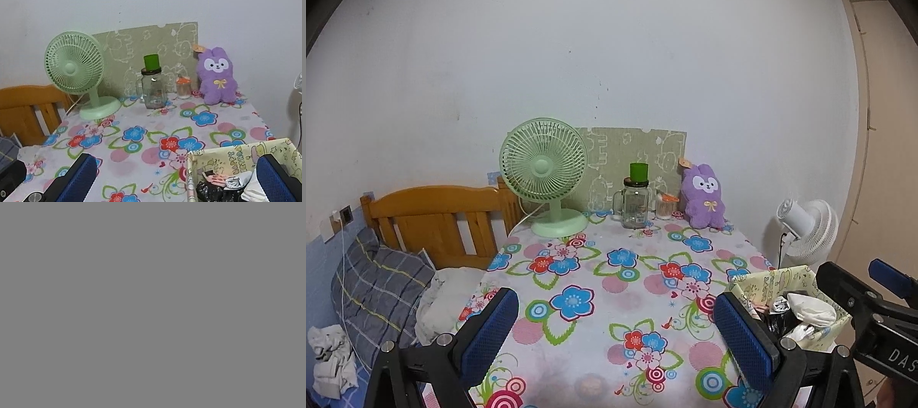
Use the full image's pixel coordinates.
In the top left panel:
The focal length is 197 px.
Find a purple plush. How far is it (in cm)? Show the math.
Pixel: (218, 78)
Edges: (199, 78), (232, 73)
Size in the image = sqrt((232 - 199)^2 + (78 - 73)^2) = 33 px
Actual size: about 12.4 cm
Depth = focal length * actual size / size in the image = 197 * 12.4 / 33 = 74.0 cm
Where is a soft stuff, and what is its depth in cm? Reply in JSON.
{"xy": [222, 196], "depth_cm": 27.4}
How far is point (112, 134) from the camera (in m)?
0.573
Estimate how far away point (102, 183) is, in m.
0.391
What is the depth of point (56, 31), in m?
0.705
